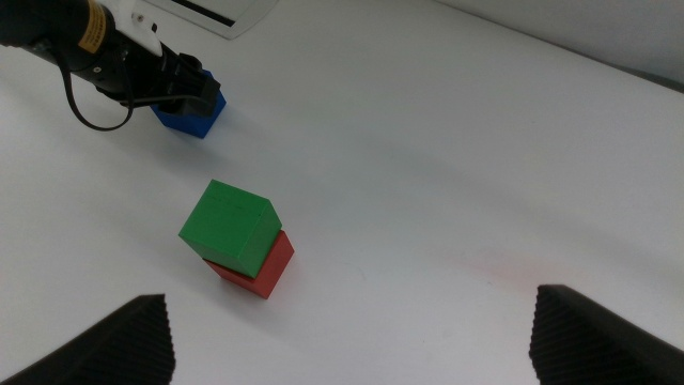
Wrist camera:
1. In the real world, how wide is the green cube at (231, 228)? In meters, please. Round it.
Approximately 0.06 m.
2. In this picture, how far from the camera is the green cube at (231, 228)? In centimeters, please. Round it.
Maybe 34 cm.
